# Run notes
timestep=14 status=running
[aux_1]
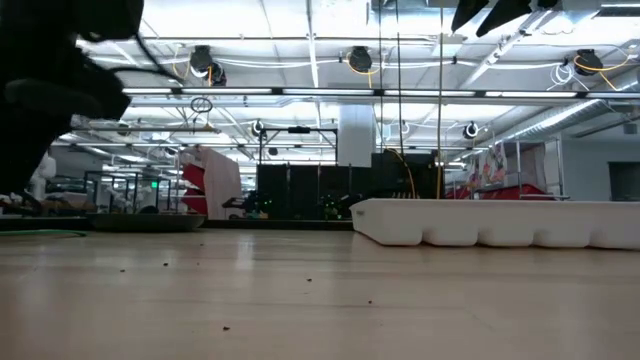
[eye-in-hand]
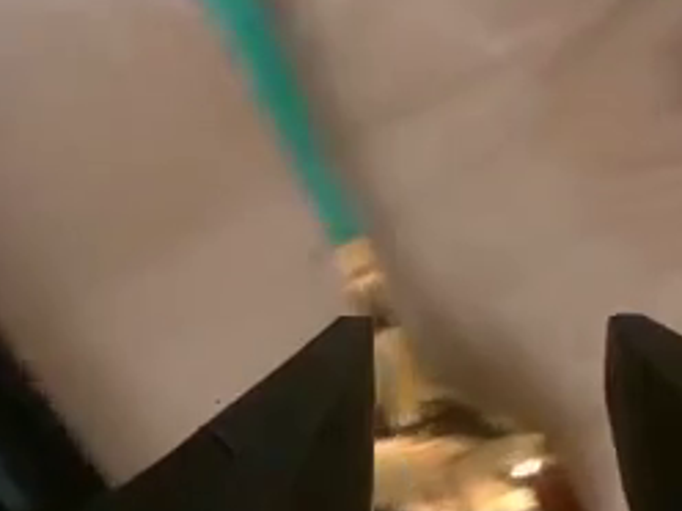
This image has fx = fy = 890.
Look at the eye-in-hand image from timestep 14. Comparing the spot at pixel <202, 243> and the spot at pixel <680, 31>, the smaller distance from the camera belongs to the spot at pixel <680, 31>.
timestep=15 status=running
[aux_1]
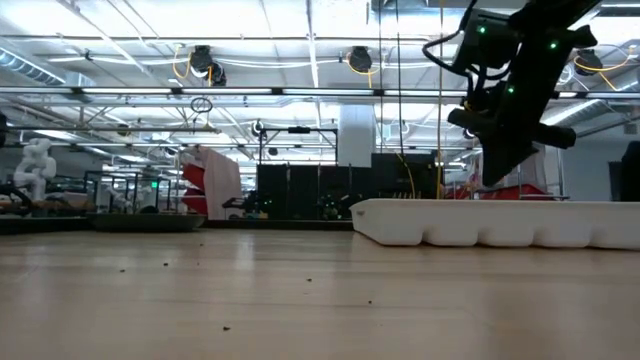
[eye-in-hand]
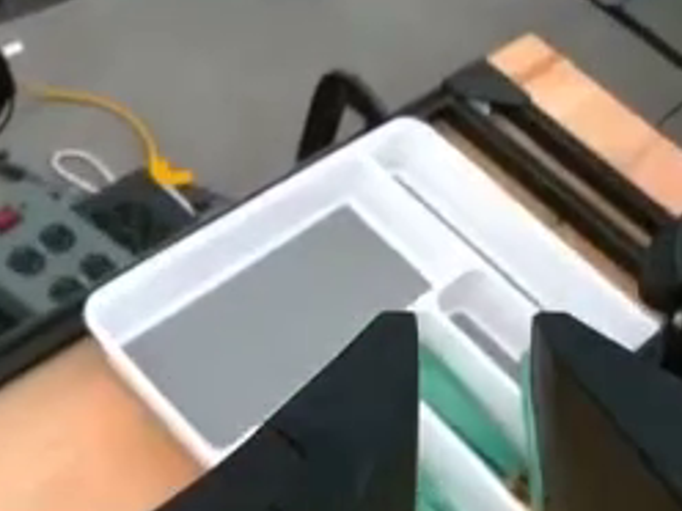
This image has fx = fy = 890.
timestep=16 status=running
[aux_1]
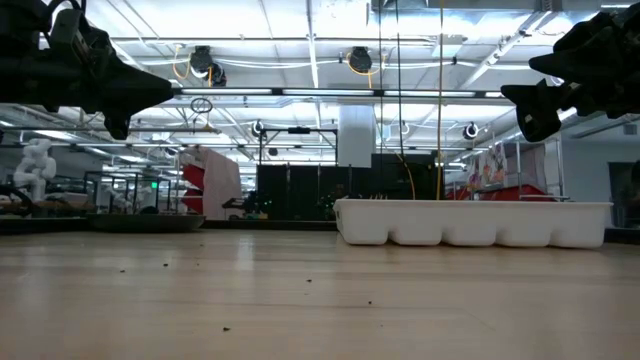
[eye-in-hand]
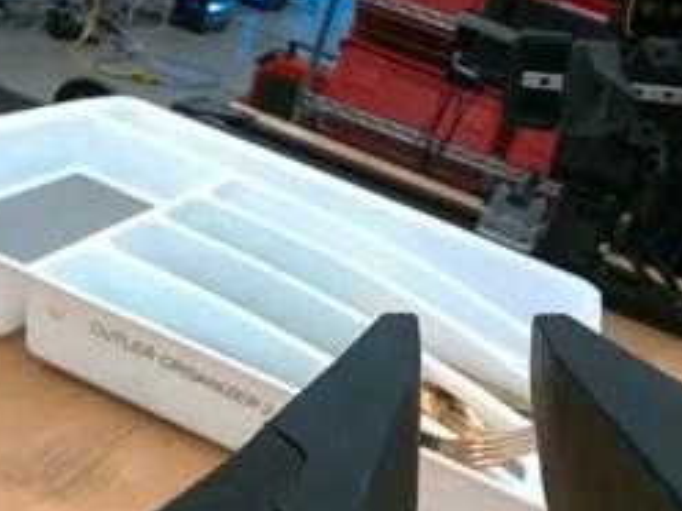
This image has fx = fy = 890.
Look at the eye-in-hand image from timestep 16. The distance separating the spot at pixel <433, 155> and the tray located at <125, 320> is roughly 86.4 inches.
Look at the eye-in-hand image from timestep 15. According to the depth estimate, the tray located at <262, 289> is 24.0 inches from the camera.
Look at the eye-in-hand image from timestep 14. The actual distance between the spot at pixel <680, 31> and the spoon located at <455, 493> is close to 3.7 inches.
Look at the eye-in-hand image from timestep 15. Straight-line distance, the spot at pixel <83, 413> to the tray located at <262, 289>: 5.5 inches.
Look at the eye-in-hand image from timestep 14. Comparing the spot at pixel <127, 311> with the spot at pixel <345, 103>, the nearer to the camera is the spot at pixel <345, 103>.
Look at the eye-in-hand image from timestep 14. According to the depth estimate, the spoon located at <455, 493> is 6.8 inches from the camera.
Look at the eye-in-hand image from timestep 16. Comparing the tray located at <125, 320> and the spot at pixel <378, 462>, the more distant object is the tray located at <125, 320>.
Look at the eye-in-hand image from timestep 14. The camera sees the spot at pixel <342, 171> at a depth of 6.4 inches.
